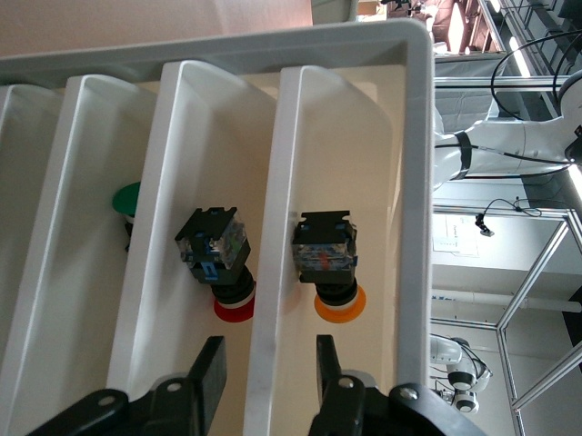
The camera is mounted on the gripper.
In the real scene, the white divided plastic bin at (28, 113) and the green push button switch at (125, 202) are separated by 88 mm, point to point.
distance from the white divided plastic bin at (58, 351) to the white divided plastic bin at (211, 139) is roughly 158 mm
